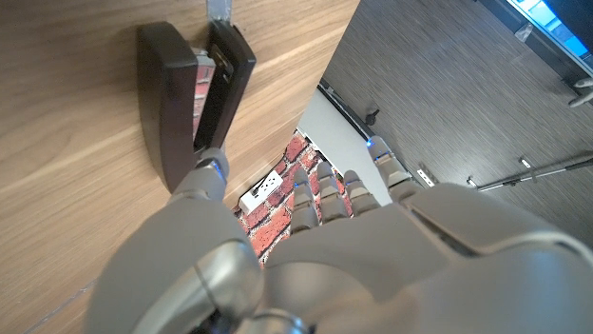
Query: Distance of point (326, 141) relative to the stapler near (189, 99)? Measure in cm.
Result: 171.2 cm
Query: Distance of the stapler near (189, 99) from the lens? Measure in cm.
Result: 12.9 cm
Query: If I'm looking through this camera, how far away is point (99, 269)? Measure in cm.
Result: 28.0 cm
Query: So is point (259, 126) further from the camera than 20 cm, would you say?
Result: Yes
Query: Compute the depth of point (326, 141) in camera coordinates. Measure in cm.
Result: 180.4 cm
Query: What's the z-distance of point (481, 70) from the camera? Measure in cm.
Result: 114.1 cm
